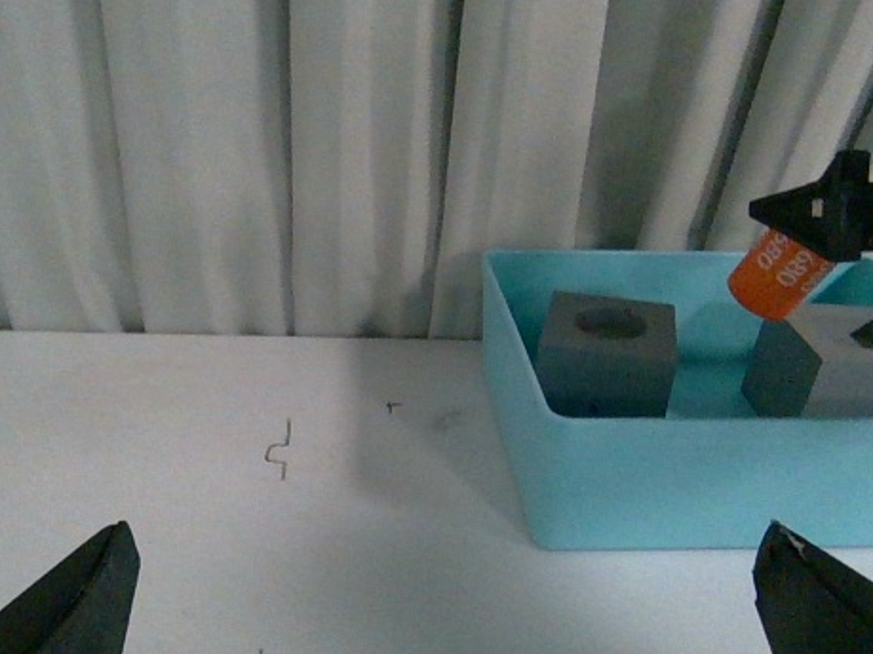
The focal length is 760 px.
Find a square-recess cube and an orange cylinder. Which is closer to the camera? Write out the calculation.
Square-recess cube: at (609, 350), depth ≈ 49.8 cm
Orange cylinder: at (782, 270), depth ≈ 41.4 cm
Compare the depths: 41.4 < 49.8
Closer to the camera: orange cylinder
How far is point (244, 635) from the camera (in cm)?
40.5
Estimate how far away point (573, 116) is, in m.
0.563
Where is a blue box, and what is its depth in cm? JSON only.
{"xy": [579, 480], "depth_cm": 42.2}
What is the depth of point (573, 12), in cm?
51.6
